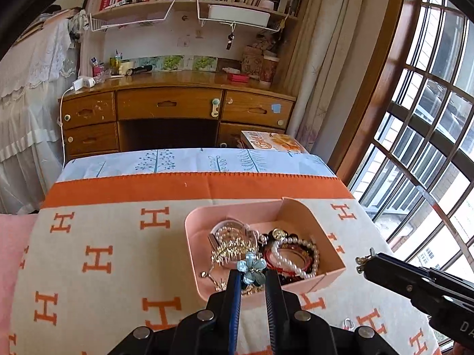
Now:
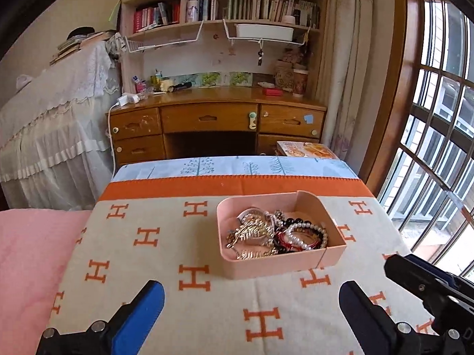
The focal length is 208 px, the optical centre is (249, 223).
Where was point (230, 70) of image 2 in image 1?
[195, 53]
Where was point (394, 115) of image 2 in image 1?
[369, 111]
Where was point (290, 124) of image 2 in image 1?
[255, 113]
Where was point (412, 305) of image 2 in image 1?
[403, 318]
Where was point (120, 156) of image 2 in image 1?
[71, 146]
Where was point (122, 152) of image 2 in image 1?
[73, 142]
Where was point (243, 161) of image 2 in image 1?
[209, 155]
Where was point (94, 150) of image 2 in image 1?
[44, 141]
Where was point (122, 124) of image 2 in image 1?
[74, 110]
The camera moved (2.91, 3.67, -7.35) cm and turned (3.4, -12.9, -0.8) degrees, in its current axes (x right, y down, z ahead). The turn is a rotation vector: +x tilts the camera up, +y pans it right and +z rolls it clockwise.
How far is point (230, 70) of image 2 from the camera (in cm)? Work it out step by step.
Same point in image 1: (195, 53)
Lens distortion: too large to triangulate
Depth by eye ≈ 115.4 cm
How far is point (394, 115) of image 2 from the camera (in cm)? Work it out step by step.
Same point in image 1: (369, 111)
Lens distortion: too large to triangulate
Depth by eye ≈ 61.9 cm
